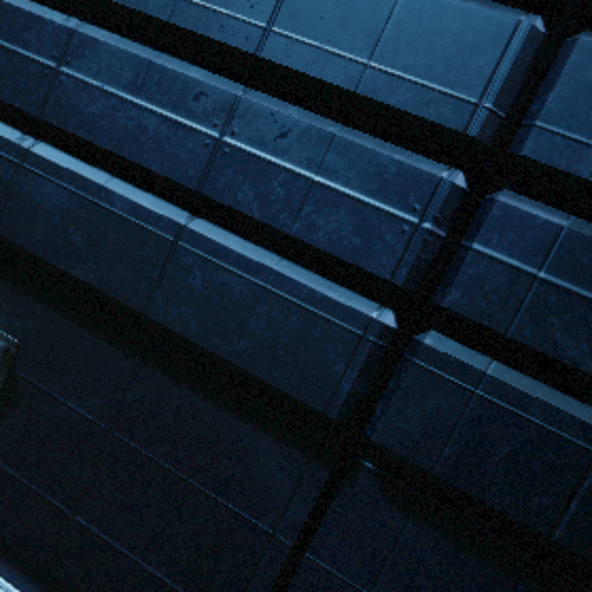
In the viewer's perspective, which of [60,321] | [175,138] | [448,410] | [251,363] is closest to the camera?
[448,410]

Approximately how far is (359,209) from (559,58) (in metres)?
1.38

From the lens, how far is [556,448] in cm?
378

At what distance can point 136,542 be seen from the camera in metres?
4.82

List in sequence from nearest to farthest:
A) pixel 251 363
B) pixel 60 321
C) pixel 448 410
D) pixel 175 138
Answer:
pixel 448 410 → pixel 251 363 → pixel 175 138 → pixel 60 321

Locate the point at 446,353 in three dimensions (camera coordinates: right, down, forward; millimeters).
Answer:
(898, 364, 4060)

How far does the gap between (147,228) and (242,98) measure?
1079 millimetres

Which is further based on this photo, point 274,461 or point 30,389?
point 30,389

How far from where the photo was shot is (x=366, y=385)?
4.26 m

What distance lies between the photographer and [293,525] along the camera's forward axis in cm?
444

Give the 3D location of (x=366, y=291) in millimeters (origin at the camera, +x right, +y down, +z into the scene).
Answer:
(455, 0, 4497)

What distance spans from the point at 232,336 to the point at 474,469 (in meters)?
1.77

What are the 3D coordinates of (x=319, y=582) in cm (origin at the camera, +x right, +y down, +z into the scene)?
(16, 193, 433)

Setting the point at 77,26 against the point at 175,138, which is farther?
the point at 77,26

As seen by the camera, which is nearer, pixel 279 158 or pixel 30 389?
pixel 279 158

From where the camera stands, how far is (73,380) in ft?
17.0

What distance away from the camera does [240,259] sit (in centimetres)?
459

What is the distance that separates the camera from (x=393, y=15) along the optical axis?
446cm

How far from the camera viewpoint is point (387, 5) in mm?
4483

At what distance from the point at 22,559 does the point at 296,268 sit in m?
3.22

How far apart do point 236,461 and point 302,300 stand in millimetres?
1237

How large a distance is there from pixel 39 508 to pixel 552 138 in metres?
4.45

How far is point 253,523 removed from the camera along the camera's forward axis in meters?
4.54
